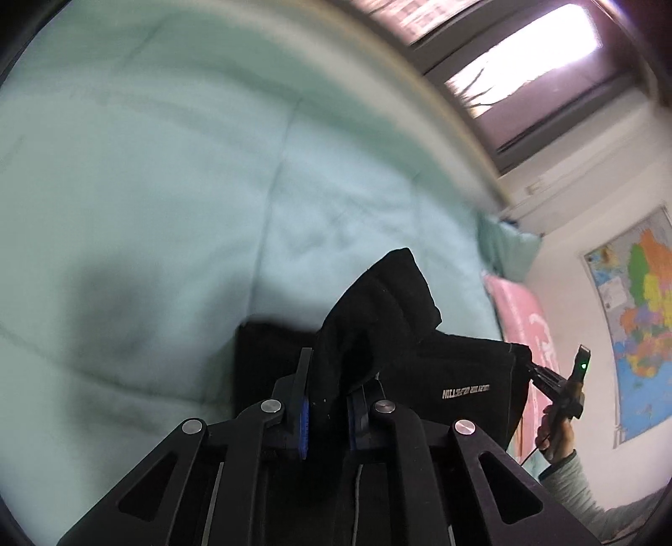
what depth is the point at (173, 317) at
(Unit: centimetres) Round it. 18
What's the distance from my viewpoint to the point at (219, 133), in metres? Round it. 0.28
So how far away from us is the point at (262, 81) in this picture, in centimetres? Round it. 38
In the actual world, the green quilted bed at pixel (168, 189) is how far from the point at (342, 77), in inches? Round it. 21
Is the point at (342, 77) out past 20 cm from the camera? Yep.
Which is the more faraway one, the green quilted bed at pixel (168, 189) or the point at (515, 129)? point at (515, 129)
